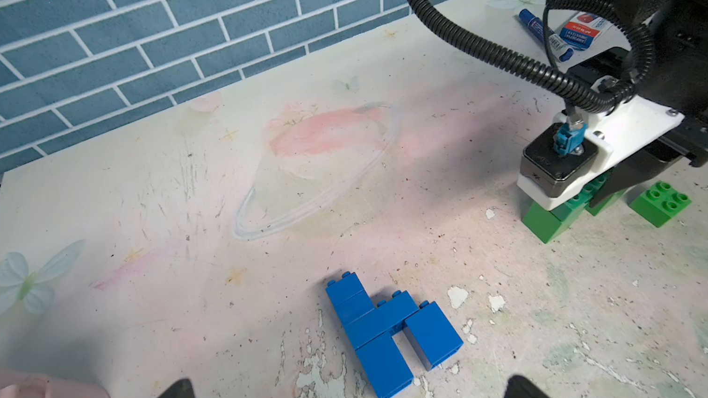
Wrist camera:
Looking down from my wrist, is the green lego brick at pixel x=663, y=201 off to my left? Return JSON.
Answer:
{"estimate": false}
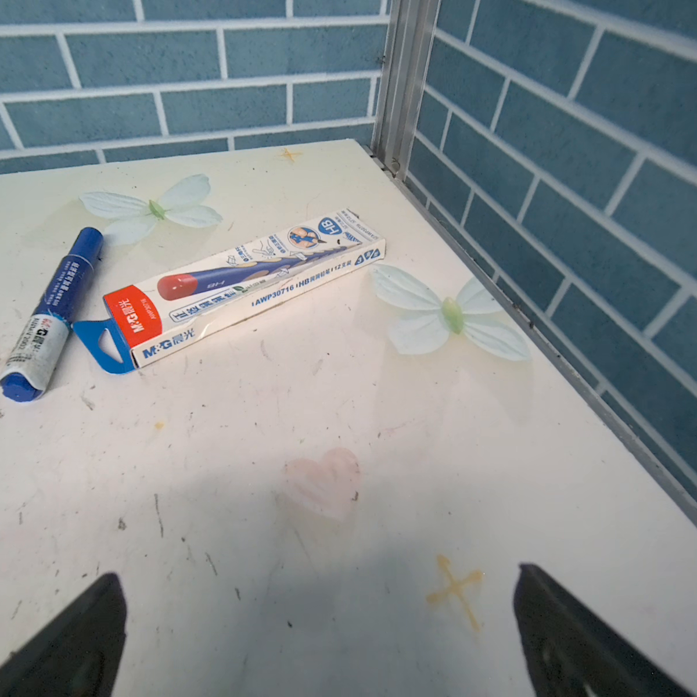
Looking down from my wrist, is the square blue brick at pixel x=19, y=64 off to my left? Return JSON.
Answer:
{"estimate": true}
